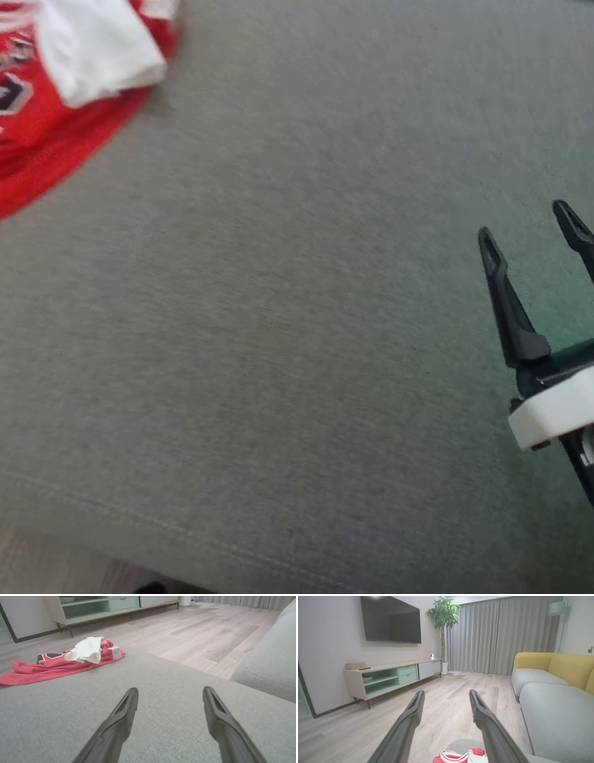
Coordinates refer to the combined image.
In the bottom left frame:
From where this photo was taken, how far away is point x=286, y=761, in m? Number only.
0.162
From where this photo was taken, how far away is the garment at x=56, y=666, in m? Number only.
0.409
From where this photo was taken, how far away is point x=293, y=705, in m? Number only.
0.249
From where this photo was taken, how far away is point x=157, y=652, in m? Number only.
1.386
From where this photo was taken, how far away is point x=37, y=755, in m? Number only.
0.220
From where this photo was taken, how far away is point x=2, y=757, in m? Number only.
0.227
